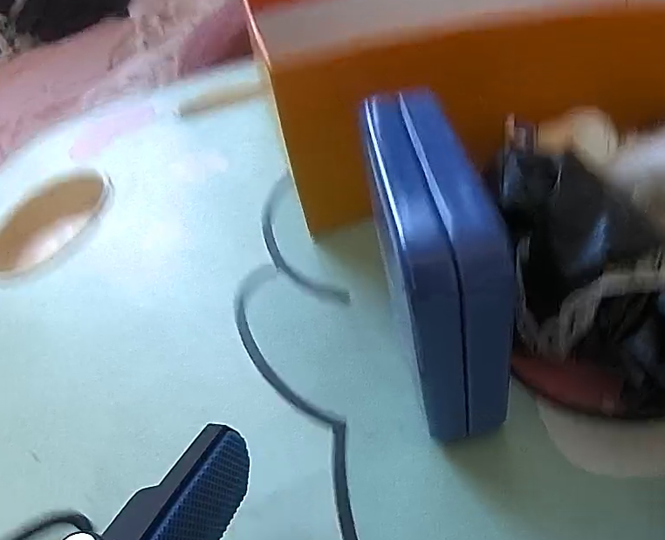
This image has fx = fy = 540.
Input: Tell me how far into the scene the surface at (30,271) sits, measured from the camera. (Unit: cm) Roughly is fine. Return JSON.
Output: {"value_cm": 22}
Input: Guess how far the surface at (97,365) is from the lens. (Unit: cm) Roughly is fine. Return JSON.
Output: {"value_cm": 17}
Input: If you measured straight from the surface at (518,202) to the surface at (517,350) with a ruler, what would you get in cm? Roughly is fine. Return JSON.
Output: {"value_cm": 4}
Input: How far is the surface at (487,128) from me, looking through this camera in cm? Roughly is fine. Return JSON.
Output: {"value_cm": 17}
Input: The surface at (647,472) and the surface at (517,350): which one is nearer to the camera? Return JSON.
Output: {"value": "surface at (647,472)"}
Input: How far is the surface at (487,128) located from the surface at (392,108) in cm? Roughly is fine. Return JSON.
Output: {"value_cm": 7}
